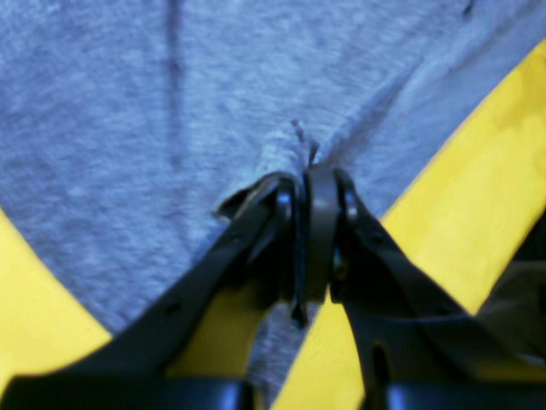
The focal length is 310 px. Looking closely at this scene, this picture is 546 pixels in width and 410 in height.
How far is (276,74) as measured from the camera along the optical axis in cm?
21.7

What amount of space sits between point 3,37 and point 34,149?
61 millimetres

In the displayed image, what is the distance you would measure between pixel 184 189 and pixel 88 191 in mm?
48

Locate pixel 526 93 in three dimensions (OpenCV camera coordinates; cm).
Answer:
(26.0, -11.5, 28.5)

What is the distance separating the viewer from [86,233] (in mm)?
178

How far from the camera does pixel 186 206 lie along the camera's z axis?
192 millimetres

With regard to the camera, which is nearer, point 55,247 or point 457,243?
point 55,247

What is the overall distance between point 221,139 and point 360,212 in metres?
0.13

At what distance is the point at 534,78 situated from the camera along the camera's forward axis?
0.954 ft

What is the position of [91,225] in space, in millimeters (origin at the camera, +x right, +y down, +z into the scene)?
(-96, 11, 179)

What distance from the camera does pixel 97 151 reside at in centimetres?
18.5

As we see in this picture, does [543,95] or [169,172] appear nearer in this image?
[169,172]

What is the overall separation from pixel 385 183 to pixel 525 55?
0.762 ft

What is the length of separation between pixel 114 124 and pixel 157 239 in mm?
70

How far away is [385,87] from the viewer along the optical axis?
0.776 feet

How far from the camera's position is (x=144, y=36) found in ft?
0.65

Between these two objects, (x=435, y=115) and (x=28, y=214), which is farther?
(x=435, y=115)

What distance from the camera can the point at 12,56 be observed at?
0.18m

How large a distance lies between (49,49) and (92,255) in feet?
0.38

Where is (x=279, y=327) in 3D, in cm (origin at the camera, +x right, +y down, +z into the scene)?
(0.5, 7.6, 19.2)

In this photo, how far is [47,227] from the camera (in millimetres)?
175
